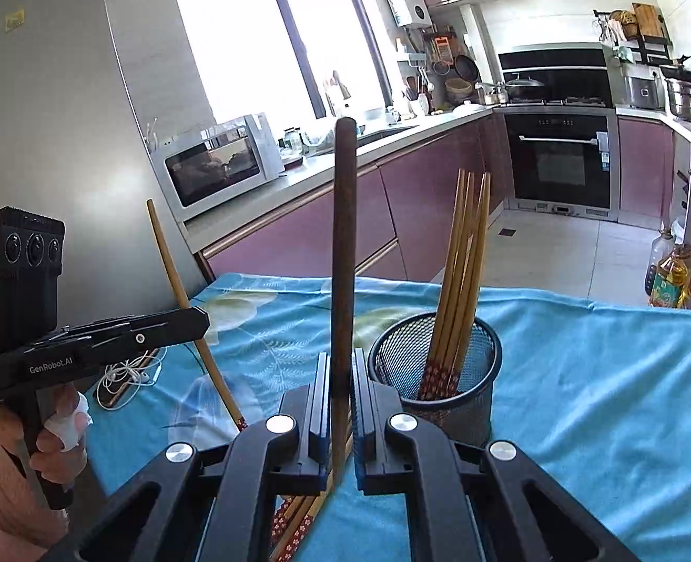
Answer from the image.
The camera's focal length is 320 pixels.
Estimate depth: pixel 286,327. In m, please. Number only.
0.446
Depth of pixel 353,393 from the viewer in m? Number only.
0.099
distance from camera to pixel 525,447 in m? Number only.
0.206
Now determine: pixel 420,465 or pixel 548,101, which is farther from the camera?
pixel 548,101
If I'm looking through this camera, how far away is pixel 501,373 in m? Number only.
0.277
